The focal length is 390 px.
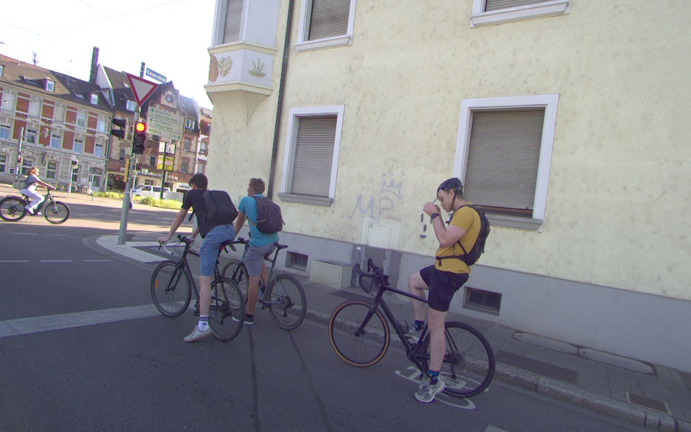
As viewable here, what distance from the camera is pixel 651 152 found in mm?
5309

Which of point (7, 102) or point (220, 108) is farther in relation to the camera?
point (7, 102)

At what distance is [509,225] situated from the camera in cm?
617

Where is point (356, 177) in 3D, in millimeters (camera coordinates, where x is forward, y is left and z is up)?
(7909, -225, 758)

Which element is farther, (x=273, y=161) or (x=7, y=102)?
(x=7, y=102)

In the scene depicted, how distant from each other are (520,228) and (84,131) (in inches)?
2402

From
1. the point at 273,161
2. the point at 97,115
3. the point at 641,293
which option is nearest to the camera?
the point at 641,293

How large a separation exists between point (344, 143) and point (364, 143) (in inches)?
19.7

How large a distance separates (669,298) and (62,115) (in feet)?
205

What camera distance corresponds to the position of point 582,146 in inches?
227

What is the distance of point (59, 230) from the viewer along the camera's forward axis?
11.6 metres

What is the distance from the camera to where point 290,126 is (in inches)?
351

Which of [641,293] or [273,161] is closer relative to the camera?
[641,293]

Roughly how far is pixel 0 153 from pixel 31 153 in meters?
2.78

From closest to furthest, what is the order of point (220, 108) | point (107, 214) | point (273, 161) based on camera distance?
1. point (273, 161)
2. point (220, 108)
3. point (107, 214)

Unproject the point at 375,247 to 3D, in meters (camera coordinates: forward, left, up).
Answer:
(7.55, -0.60, -0.59)

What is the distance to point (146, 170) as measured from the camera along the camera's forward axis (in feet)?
191

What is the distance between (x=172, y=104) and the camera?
62099 millimetres

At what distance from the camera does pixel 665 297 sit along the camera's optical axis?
16.7 feet

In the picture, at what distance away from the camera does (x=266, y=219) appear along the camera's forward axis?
500 centimetres

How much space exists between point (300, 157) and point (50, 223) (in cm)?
934

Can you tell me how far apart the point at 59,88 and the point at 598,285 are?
64.0 metres

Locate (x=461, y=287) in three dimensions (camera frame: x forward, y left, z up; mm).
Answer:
(3500, -1061, -624)
